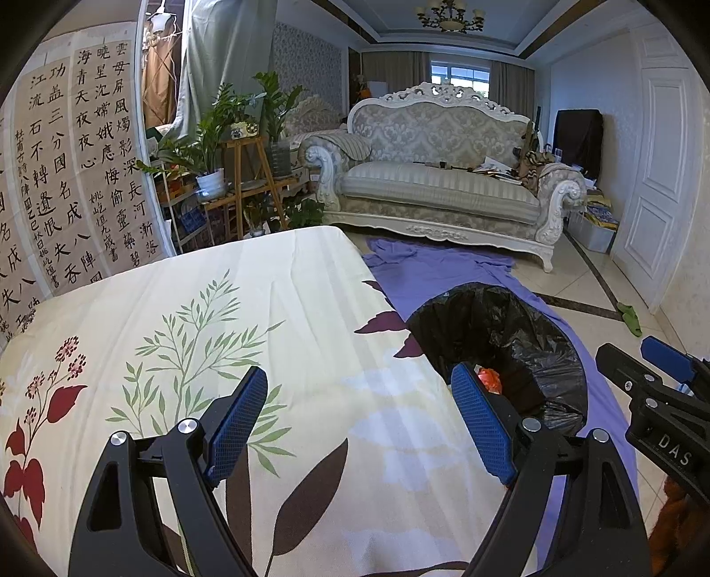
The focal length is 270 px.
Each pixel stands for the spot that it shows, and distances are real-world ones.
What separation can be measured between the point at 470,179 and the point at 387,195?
1.732ft

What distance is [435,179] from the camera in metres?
1.470

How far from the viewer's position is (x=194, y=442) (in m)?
0.063

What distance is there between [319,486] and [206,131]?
4.787 feet

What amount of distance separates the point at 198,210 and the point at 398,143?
156.4 centimetres

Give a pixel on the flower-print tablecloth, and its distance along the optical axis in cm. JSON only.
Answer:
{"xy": [222, 355], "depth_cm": 22.6}

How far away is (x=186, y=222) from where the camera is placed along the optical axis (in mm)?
1318

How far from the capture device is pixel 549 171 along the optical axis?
124.0cm

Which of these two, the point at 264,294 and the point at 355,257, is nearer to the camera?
the point at 264,294

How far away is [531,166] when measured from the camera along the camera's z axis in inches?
56.17

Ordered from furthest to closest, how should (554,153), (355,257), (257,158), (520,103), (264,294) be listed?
(520,103)
(554,153)
(257,158)
(355,257)
(264,294)

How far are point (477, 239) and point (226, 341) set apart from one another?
1.640 m

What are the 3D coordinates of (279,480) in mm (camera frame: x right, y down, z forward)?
(-51, 117, 141)

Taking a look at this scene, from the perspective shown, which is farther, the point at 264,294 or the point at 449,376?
the point at 449,376

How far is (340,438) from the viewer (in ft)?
0.549

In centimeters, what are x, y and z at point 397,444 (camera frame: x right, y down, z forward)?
(2.6, 9.7, 16.3)

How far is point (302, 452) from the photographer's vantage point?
0.159 meters

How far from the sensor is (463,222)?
154.4 centimetres
